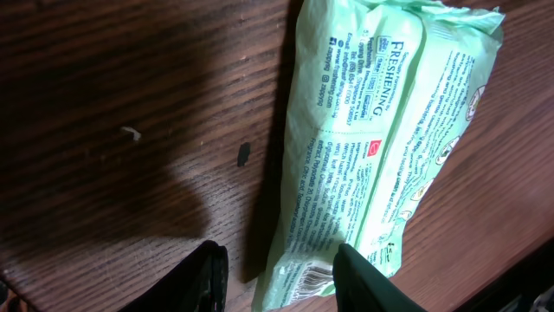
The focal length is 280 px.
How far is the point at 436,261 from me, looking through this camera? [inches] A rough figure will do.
around 8 inches
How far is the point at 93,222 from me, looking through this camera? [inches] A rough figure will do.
around 3 inches
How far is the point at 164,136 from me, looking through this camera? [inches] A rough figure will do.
around 3 inches
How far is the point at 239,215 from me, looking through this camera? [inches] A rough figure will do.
around 4 inches
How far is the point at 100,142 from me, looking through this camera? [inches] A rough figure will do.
around 3 inches
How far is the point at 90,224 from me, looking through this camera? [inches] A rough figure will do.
around 3 inches
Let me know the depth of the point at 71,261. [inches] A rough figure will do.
around 3 inches
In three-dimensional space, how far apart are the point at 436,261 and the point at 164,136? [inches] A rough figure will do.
around 8 inches
